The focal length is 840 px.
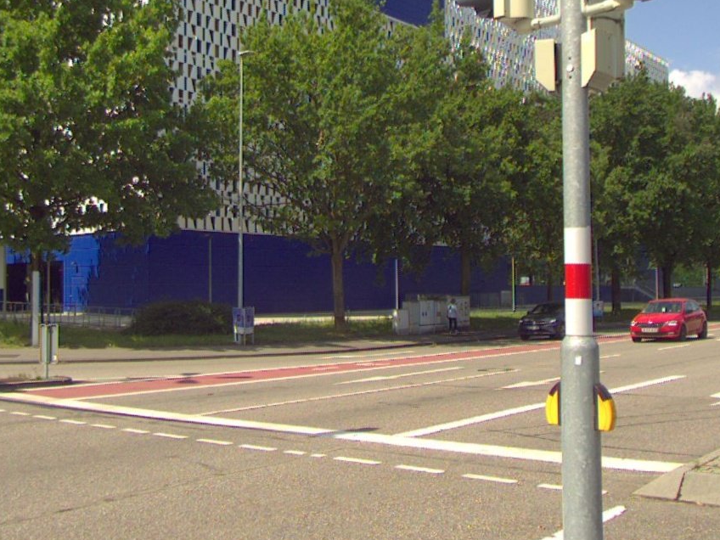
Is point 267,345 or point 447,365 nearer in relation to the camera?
point 447,365

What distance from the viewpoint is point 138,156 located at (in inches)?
1244

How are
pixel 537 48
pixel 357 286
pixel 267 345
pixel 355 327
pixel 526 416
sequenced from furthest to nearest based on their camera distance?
pixel 357 286 → pixel 355 327 → pixel 267 345 → pixel 526 416 → pixel 537 48

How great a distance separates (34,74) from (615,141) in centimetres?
4137

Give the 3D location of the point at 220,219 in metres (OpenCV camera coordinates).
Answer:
(-8.28, -2.88, 48.79)

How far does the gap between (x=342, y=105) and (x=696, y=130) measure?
38.2 m

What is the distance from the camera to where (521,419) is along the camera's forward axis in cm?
1010

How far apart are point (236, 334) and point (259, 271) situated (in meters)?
22.3

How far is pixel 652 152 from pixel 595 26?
5518 centimetres

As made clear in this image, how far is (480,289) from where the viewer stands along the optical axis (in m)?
73.7

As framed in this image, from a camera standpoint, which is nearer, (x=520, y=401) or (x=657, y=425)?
(x=657, y=425)

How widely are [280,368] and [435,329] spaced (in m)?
19.0

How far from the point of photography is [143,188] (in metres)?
30.1

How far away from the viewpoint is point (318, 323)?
35003 mm

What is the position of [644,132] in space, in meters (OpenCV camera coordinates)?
(19.56, -9.29, 61.92)

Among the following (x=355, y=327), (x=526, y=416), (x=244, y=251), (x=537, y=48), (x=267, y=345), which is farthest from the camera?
(x=244, y=251)

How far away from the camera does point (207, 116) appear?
29639 mm

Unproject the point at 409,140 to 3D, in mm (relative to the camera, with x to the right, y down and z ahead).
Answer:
(1607, -4256, 29012)

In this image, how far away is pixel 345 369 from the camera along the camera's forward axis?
1761 centimetres

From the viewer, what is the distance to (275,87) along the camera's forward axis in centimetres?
3062

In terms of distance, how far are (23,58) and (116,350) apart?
31.6ft

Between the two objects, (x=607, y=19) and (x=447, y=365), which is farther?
(x=447, y=365)

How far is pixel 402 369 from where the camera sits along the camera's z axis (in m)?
17.3
